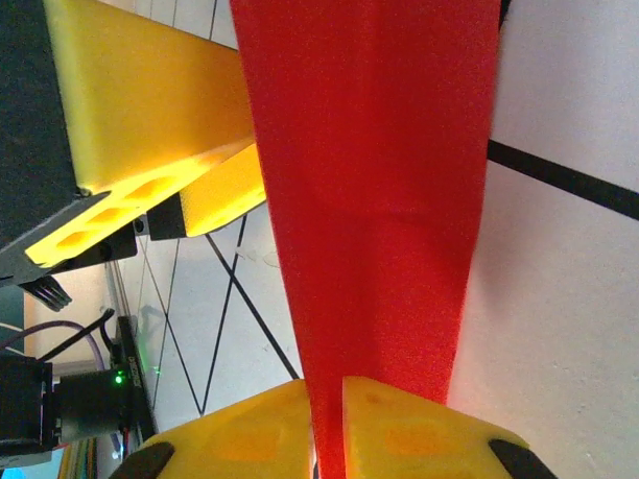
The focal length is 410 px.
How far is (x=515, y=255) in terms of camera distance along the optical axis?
0.273 feet

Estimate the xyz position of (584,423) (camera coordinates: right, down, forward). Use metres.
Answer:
(0.047, 0.032, 0.072)

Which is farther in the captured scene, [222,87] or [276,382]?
[276,382]

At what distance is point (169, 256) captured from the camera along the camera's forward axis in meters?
0.317

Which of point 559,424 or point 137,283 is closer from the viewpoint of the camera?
point 559,424

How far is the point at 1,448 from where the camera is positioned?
322 mm

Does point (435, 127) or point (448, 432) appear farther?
point (435, 127)

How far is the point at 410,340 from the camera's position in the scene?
9.7 cm

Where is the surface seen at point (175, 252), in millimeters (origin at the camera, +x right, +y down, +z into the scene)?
(-106, 9, 303)

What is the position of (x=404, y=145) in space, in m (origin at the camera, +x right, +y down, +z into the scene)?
(0.019, -0.021, 0.091)

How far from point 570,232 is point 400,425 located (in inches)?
1.81

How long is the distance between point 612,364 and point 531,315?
0.050ft

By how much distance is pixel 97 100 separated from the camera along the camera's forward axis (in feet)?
0.221

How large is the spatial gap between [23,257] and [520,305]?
0.097m

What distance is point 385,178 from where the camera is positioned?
9.4cm

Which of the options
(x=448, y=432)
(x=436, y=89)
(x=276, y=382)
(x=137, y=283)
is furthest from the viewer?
(x=137, y=283)

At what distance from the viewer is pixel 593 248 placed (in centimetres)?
7.1

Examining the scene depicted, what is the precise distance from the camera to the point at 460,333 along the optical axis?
0.094m

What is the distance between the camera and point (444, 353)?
0.096 metres

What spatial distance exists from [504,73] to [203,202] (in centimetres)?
10.4

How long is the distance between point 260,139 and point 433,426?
0.191 feet

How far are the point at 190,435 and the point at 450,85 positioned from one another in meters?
0.083

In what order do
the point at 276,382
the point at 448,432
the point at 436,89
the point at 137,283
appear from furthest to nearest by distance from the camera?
the point at 137,283 → the point at 276,382 → the point at 436,89 → the point at 448,432
